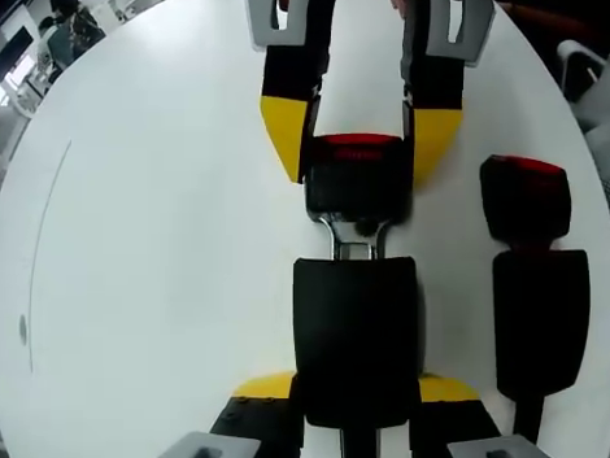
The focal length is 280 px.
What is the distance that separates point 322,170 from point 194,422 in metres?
0.160

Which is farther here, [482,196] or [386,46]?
[386,46]

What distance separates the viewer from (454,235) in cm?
12.9

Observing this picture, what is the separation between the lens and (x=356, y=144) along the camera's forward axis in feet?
0.410

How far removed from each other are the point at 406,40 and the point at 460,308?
0.428ft

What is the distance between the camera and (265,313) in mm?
137

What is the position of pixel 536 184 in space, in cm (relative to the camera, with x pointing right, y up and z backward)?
(11.2, 2.4, -9.9)

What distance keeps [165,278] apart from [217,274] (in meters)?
0.040

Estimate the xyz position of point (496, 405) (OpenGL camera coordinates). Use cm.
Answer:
(9.5, -9.3, -9.5)

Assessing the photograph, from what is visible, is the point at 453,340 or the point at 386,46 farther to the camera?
the point at 386,46

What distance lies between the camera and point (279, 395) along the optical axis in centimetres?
8.0

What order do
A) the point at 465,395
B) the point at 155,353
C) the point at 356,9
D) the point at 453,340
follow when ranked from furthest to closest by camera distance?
the point at 356,9, the point at 155,353, the point at 453,340, the point at 465,395

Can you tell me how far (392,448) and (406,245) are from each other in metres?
0.108

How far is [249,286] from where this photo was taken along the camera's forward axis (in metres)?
0.143

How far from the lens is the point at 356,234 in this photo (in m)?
0.137

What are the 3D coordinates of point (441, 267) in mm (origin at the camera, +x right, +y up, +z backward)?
(69, -20, -126)

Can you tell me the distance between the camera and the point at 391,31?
195 millimetres

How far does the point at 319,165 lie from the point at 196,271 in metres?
0.093

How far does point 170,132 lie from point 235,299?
0.487 ft

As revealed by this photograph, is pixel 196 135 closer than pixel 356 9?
Yes

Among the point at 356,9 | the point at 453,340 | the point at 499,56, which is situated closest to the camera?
the point at 453,340

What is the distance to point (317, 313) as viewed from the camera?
0.332ft

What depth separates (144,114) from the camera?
220 millimetres
